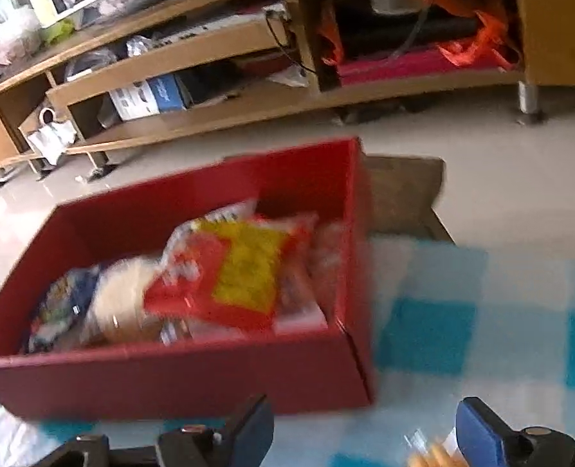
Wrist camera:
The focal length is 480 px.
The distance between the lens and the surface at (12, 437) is 304 mm.
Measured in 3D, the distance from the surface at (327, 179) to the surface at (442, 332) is 151 mm.
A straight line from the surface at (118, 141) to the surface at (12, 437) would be 951 mm long.
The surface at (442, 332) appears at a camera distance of 265 mm.
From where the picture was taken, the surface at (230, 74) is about 1141 mm away.
